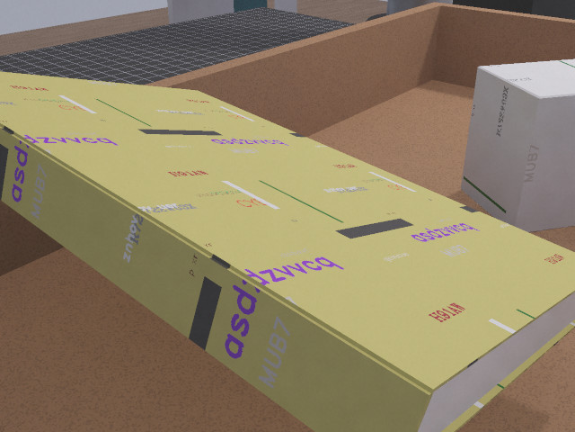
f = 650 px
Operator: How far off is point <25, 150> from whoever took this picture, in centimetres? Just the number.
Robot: 20.1
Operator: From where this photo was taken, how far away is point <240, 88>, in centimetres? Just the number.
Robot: 43.4
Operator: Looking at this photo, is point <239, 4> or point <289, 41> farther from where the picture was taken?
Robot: point <239, 4>
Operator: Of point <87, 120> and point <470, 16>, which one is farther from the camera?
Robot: point <470, 16>
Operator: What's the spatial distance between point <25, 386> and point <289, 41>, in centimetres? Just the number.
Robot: 62.5
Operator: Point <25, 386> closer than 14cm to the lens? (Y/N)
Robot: N
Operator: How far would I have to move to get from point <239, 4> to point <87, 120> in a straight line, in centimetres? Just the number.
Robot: 190.9
